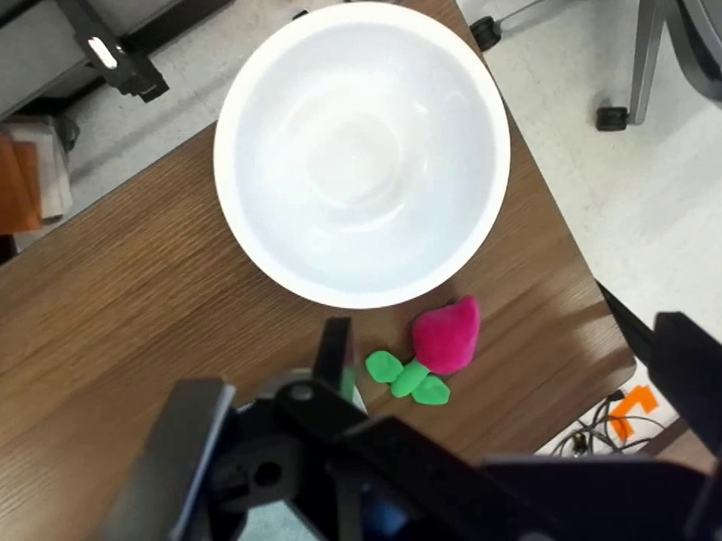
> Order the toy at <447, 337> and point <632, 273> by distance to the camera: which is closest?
The toy at <447, 337> is the nearer one.
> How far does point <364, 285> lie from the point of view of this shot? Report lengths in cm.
That's 41.6 cm.
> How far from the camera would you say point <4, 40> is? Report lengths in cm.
Roughly 35.1 cm from the viewpoint.
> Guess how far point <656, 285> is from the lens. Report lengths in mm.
Roughly 1240 mm from the viewpoint.
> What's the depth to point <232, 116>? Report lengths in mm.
That's 355 mm.
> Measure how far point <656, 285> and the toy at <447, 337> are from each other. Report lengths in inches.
Around 38.8 in.
